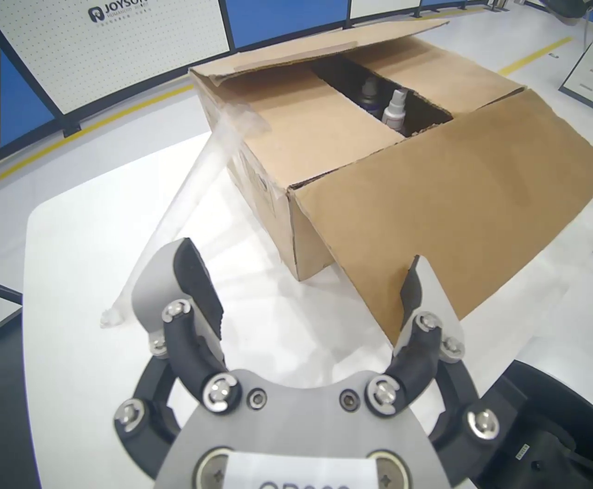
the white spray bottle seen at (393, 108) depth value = 10.2 in.
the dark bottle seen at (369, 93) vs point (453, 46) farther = Point (453, 46).
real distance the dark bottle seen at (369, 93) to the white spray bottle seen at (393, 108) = 3.2 in.
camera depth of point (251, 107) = 8.0 in.
